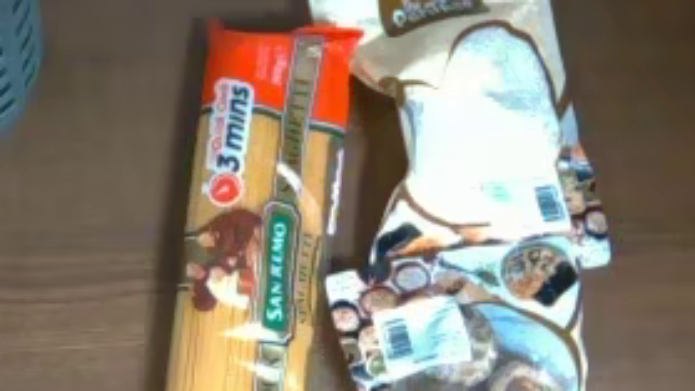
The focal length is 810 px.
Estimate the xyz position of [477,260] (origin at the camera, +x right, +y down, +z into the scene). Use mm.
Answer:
(75, 39, 489)

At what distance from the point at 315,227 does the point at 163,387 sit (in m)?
0.127

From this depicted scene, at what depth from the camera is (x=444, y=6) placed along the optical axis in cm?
53.5

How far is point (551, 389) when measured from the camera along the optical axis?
47.4 cm

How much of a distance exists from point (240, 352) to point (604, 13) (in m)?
0.347

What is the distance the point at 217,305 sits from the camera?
1.417 ft

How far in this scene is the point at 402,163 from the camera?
20.13 inches

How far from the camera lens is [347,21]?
518 millimetres

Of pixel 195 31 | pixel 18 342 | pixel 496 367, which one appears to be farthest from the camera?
pixel 195 31

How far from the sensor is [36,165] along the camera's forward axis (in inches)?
18.41

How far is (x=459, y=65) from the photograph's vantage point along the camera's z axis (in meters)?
0.512

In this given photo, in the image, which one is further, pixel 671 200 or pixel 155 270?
pixel 671 200

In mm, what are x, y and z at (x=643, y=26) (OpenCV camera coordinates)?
(200, -114, 589)

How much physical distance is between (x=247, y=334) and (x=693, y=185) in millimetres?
320

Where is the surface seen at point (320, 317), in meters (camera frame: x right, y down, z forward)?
(-0.017, 0.072, 0.472)

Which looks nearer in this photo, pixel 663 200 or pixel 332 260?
pixel 332 260

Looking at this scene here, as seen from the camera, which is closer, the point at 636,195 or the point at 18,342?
the point at 18,342

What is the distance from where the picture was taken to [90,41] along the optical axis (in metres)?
0.497

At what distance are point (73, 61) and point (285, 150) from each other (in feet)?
0.480

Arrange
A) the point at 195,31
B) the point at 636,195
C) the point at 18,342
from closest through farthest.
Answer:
the point at 18,342 → the point at 195,31 → the point at 636,195

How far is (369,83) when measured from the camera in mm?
499

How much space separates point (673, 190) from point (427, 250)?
185 mm

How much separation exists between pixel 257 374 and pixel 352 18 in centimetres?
23.1
